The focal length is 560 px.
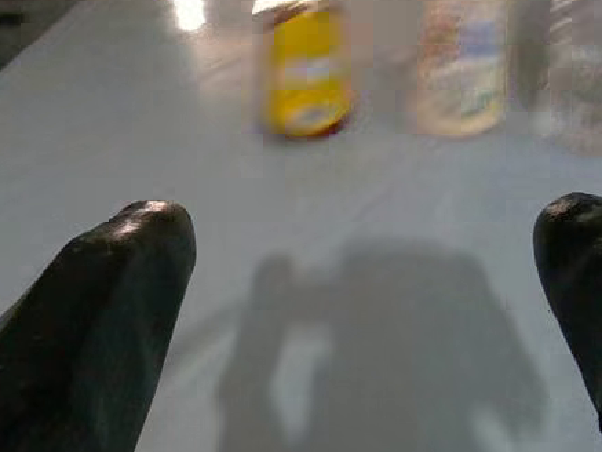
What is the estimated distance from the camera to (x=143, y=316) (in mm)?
81

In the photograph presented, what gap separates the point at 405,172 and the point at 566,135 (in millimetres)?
94

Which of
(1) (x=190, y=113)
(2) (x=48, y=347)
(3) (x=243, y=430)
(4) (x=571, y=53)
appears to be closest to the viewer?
(2) (x=48, y=347)

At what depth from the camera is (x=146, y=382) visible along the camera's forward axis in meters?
0.08

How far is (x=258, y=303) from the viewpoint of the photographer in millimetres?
242

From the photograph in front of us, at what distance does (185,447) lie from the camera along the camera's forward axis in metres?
0.19

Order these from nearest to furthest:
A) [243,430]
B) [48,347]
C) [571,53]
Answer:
[48,347]
[243,430]
[571,53]

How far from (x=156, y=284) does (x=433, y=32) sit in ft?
0.88

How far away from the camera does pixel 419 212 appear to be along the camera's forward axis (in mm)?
286

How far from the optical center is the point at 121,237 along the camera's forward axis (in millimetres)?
82

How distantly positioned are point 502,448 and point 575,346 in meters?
0.11

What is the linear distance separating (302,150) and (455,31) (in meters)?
0.11

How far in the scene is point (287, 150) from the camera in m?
0.34

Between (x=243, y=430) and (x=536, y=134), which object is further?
(x=536, y=134)

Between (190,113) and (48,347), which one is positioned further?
(190,113)

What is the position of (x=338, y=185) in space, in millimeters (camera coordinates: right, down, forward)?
(21, -22, 307)

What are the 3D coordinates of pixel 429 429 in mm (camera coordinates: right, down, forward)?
(43, 69, 191)

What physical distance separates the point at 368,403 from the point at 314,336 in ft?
0.12

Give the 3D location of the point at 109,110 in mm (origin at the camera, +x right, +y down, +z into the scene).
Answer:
(-141, -85, 419)

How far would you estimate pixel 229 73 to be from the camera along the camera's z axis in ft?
1.50

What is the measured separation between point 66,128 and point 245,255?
20.8 centimetres

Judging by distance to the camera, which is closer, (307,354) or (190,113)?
(307,354)

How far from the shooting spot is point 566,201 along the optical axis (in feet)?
0.31
